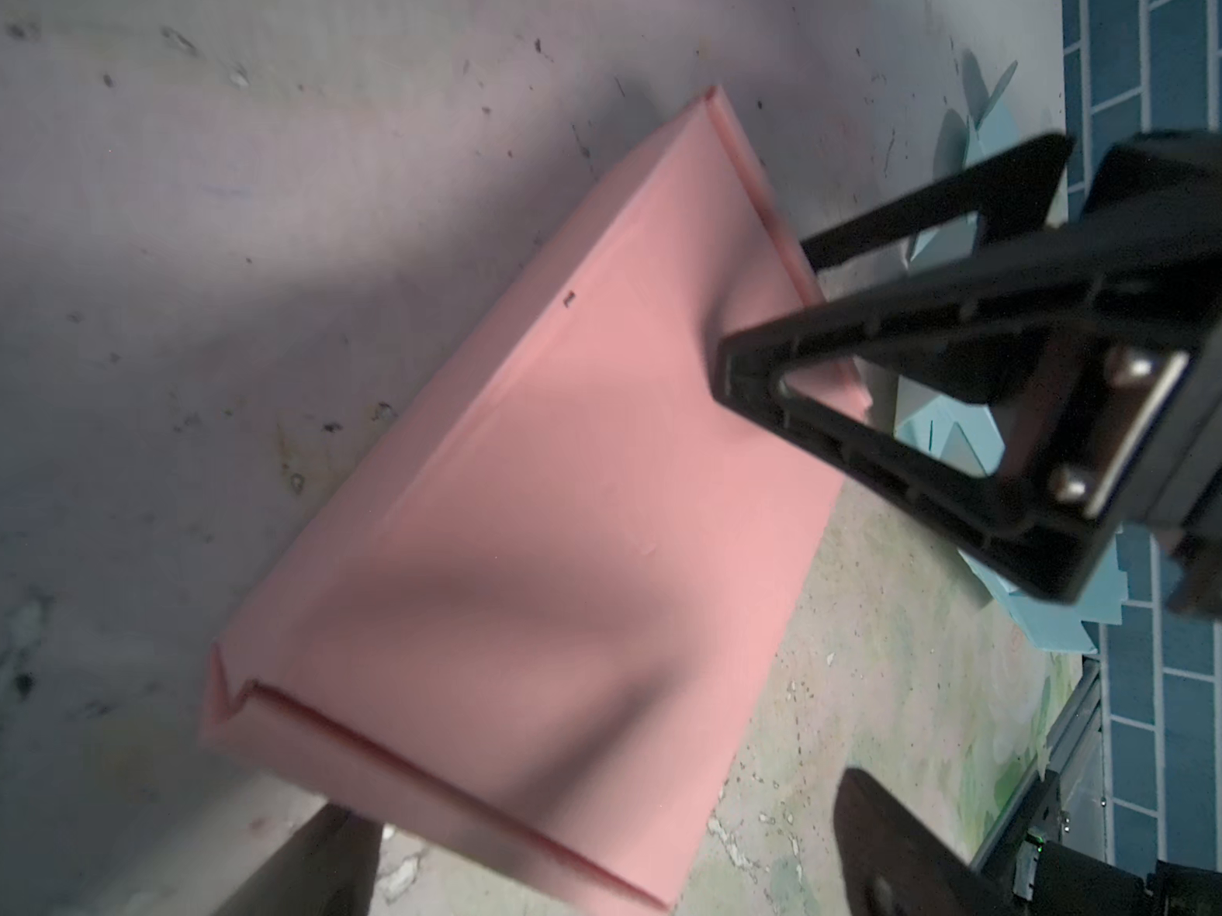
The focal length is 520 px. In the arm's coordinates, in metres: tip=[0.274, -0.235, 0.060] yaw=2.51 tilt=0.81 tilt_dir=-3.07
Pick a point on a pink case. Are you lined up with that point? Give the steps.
Pink case: pixel (493, 658)
Where the gripper would land if it went straight down: (573, 779)
Gap right in the picture ≈ -0.017 m
Gap up in the picture ≈ 0.025 m
Picture right, in the arm's axes = (cos(yaw), sin(yaw)) = (cos(2.51), sin(2.51)) = (-0.807, 0.590)
Picture up, in the arm's axes = (-sin(yaw), cos(yaw)) = (-0.590, -0.807)
Move = gap right · picture right + gap up · picture up = -0.017 · (-0.807, 0.590) + 0.025 · (-0.590, -0.807) = (-0.001, -0.030) m
New position = tip + move = (0.274, -0.235) + (-0.001, -0.030) = (0.273, -0.265) m
Length of the move = √((-0.001)² + (-0.030)²) = 0.030 m
Lined up (within 0.02 m)? 0.030 ≥ 0.02, so no
